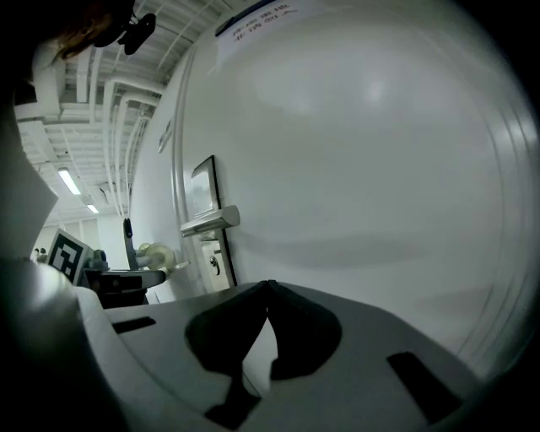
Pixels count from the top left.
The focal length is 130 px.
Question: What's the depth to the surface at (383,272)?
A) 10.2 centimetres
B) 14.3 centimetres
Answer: A)

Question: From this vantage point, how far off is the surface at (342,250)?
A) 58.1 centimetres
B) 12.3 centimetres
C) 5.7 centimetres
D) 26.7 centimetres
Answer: B)

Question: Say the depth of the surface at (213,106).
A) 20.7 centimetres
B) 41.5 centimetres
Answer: A)

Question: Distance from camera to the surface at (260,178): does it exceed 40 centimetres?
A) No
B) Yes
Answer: A)

